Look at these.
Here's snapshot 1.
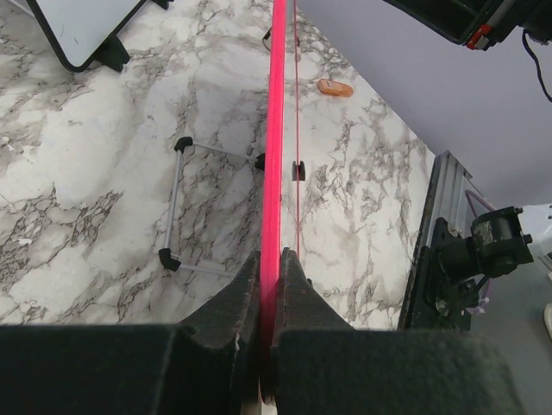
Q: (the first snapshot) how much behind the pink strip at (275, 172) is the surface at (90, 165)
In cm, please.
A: about 24.1 cm
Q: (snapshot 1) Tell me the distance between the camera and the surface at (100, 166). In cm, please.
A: about 37.0 cm
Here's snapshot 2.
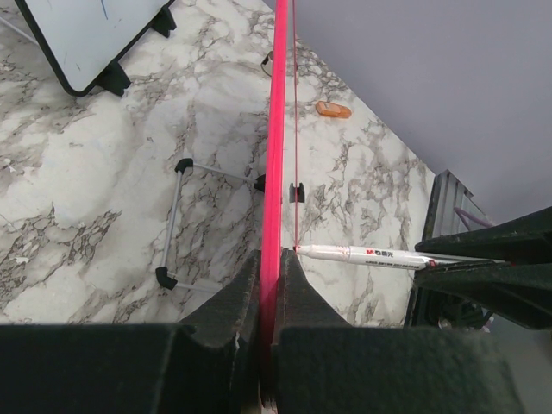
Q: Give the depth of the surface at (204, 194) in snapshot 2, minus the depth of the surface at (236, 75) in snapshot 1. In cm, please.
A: -10.0 cm
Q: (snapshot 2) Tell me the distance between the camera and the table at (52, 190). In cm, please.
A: about 34.9 cm
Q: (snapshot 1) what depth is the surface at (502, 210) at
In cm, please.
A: about 53.8 cm
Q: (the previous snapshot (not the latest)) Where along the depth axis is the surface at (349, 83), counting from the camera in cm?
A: about 71.8 cm
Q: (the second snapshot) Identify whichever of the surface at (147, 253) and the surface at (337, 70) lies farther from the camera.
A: the surface at (337, 70)
